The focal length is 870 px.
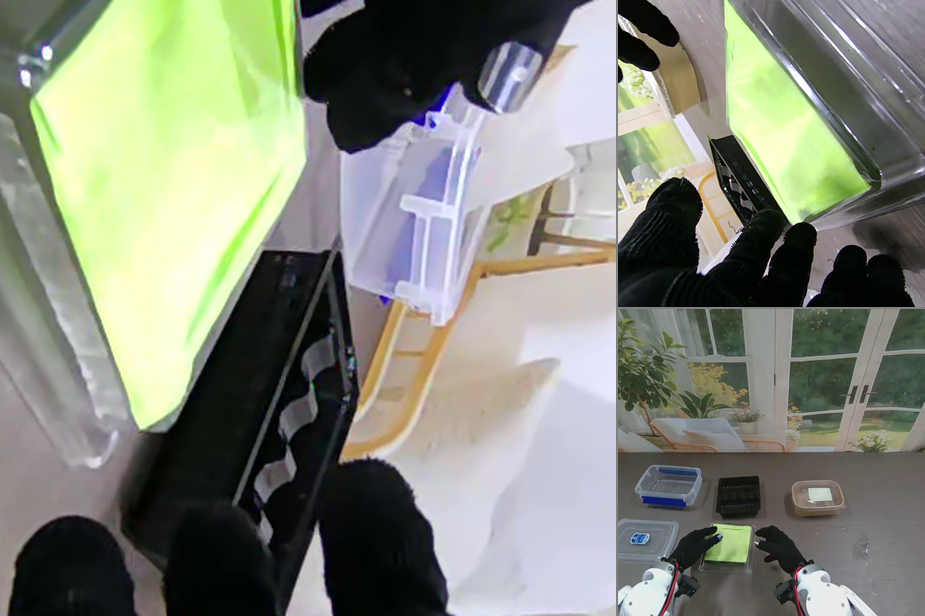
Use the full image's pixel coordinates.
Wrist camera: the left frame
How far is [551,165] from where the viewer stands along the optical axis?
2.604ft

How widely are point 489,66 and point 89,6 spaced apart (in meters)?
0.12

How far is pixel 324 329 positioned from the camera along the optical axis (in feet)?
1.20

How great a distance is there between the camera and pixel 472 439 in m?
0.64

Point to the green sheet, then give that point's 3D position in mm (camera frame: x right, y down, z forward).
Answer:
[86, 142], at (-44, -33, 169)

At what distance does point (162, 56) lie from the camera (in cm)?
19.2

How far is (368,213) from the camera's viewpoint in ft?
1.54

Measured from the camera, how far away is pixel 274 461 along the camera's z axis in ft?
1.17

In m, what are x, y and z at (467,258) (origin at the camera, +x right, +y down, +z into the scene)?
(0.095, -0.029, 0.540)

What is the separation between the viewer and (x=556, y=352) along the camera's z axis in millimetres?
667

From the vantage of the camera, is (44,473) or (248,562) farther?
(44,473)

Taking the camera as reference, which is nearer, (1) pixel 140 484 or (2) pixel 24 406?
(2) pixel 24 406

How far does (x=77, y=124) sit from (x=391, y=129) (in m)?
0.13

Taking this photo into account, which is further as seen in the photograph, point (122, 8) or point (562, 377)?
point (562, 377)

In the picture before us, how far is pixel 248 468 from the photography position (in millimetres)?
324

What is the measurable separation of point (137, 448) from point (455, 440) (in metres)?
0.38

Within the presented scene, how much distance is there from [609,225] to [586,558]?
29.6 centimetres

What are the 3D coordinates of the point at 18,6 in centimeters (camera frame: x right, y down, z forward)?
(-5.2, -5.4, 15.3)
